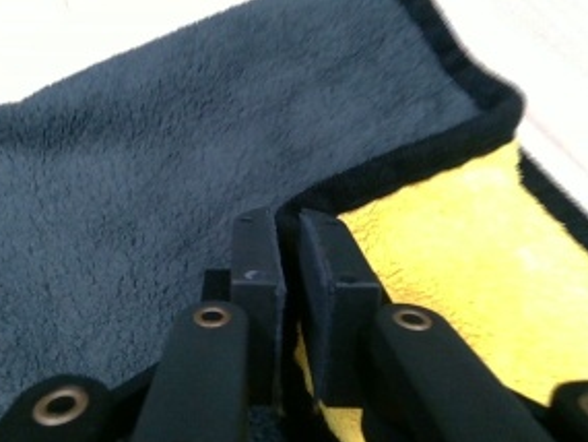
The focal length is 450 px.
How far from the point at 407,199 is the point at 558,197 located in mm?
57

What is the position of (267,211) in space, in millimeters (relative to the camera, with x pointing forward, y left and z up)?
(97, 6, 2)

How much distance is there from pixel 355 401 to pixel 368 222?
41 millimetres

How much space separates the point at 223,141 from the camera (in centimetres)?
13.0

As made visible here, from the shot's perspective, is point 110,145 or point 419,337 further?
point 110,145

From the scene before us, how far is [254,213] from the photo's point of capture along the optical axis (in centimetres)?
9.6

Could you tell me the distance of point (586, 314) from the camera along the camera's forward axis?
12.5 centimetres

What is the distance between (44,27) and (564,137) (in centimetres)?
18.1

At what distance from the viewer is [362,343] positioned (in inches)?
2.82

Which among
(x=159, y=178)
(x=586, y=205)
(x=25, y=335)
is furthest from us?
(x=586, y=205)

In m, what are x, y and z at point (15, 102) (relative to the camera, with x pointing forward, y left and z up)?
(0.123, 0.082, 0.035)

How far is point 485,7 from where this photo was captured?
0.583ft

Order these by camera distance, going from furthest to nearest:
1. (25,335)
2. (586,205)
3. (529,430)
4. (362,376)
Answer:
(586,205) > (25,335) > (362,376) > (529,430)

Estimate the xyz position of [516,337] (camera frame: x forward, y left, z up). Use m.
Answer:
(0.105, -0.048, -0.026)

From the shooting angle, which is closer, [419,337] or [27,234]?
[419,337]

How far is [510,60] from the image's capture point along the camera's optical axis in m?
0.17

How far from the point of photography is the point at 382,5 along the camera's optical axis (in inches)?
5.87

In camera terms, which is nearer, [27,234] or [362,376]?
[362,376]

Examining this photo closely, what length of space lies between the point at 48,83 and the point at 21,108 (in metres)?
0.02

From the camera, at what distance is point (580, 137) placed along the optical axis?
155 millimetres

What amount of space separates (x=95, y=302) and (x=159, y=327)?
17mm

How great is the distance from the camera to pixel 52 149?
0.12 metres

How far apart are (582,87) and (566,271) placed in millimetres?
73
